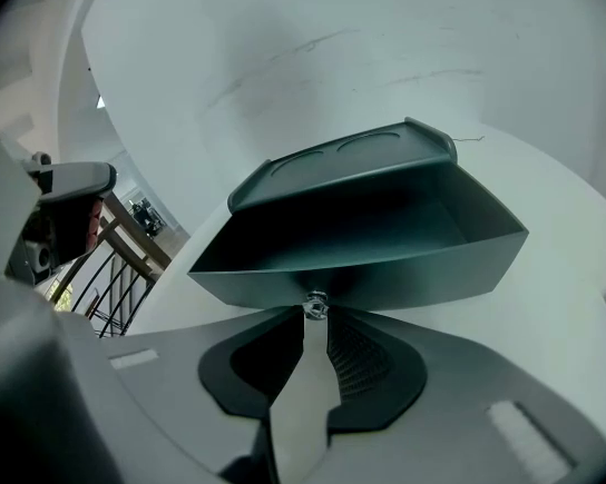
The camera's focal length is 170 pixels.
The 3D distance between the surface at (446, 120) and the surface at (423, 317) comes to 0.496 meters.
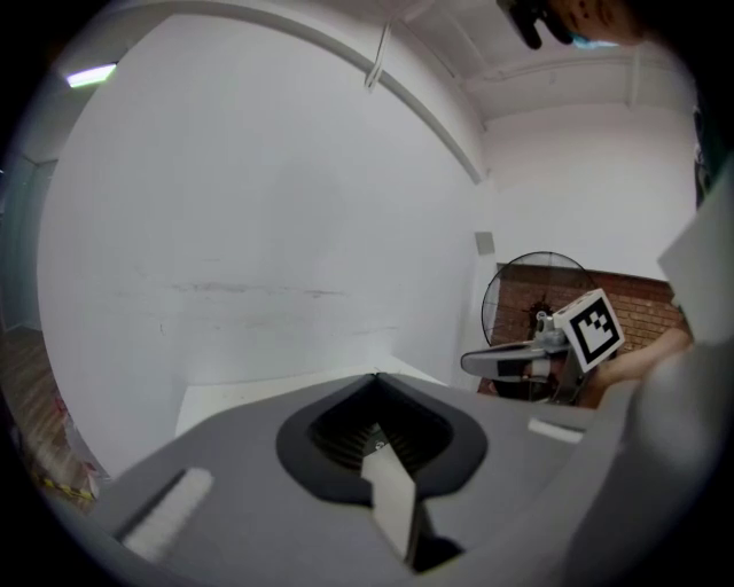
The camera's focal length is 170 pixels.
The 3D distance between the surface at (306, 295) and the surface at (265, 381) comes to 0.305 meters.
